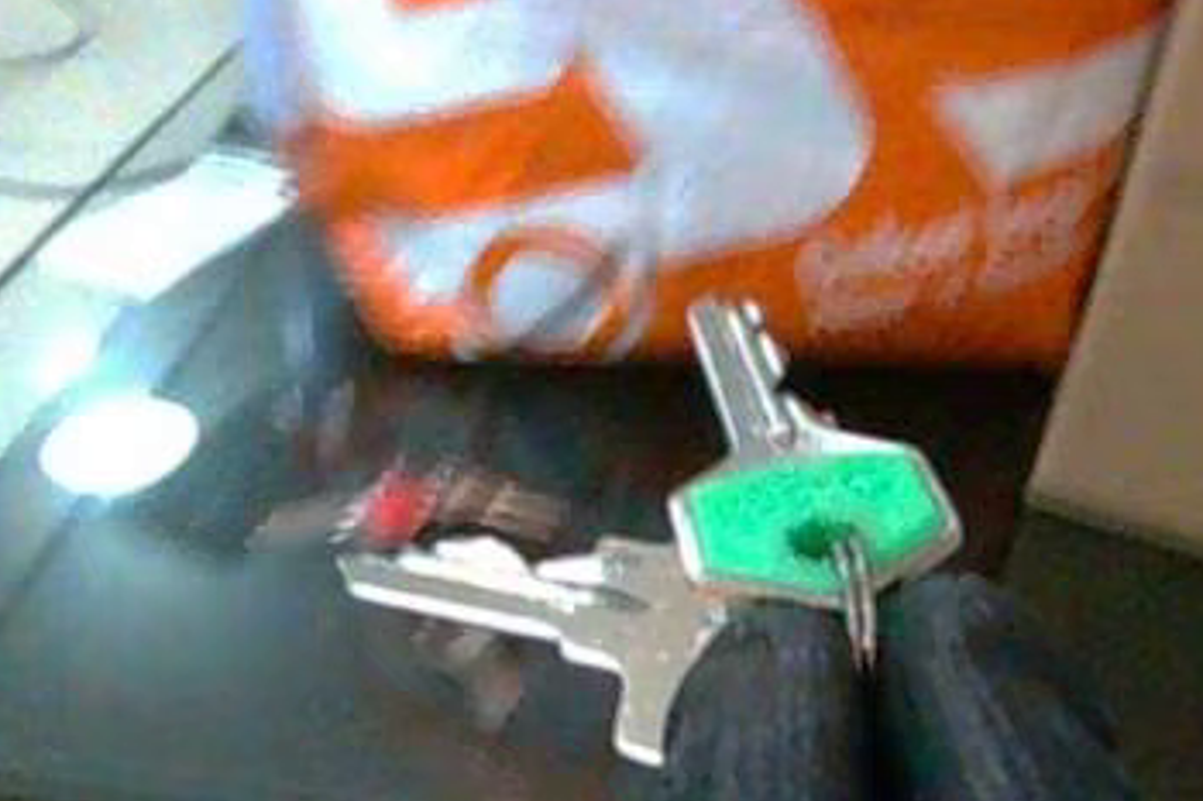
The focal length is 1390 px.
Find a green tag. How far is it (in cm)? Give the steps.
Pixel: (764, 524)
Edge pixels: (700, 551), (939, 501)
Apparent size = √((939 − 700)² + (551 − 501)²) = 244 px
Real size ≈ 1.7 cm
Distance from the camera = focal length × real size / apparent size = 1390 × 1.7 / 244 = 9.7 cm
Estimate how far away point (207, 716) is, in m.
0.356
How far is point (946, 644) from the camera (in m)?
0.086
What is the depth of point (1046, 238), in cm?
44.4
